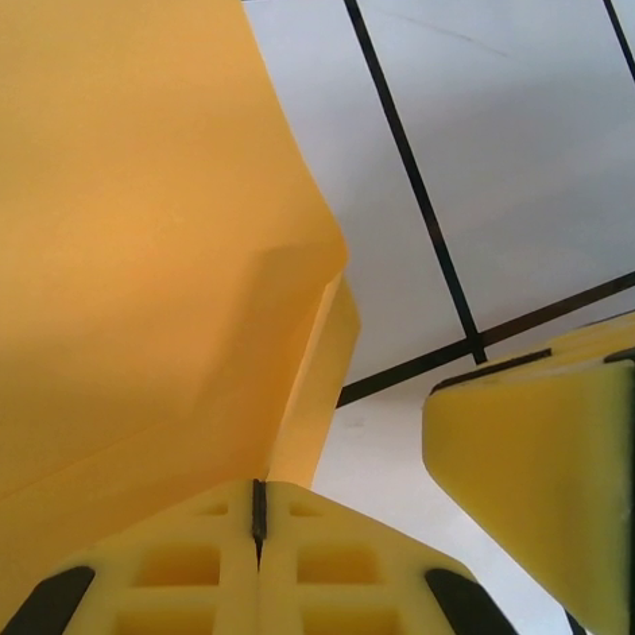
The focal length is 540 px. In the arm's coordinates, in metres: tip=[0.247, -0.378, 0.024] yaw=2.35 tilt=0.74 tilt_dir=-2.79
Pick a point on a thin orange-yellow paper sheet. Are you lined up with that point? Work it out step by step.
Thin orange-yellow paper sheet: at (82, 237)
Where the gripper would land if it went straight down: (231, 496)
Offset right in the picture ≈ -0.032 m
Offset up in the picture ≈ 0.051 m
Picture right, in the arm's axes = (cos(yaw), sin(yaw)) = (cos(2.35), sin(2.35)) = (-0.703, 0.711)
Picture up, in the arm's axes = (-sin(yaw), cos(yaw)) = (-0.711, -0.703)
Move = offset right · picture right + offset up · picture up = -0.032 · (-0.703, 0.711) + 0.051 · (-0.711, -0.703) = (-0.014, -0.059) m
New position = tip + move = (0.247, -0.378) + (-0.014, -0.059) = (0.233, -0.437) m
Length of the move = √((-0.014)² + (-0.059)²) = 0.061 m
Lined up (within 0.02 m)? 0.061 ≥ 0.02, so no
